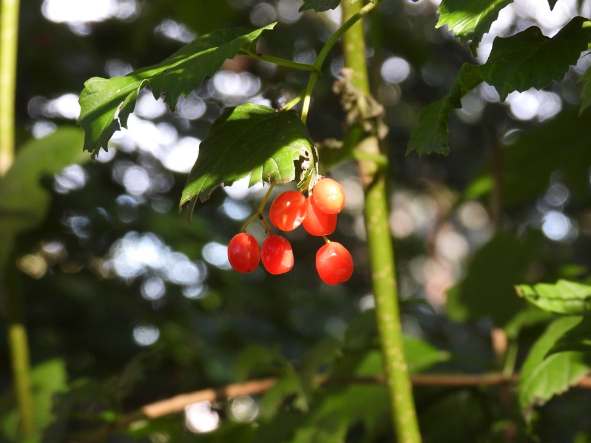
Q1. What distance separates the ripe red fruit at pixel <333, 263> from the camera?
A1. 23.3cm

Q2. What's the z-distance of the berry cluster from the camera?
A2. 22.4cm

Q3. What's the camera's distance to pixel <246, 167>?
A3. 21.0cm

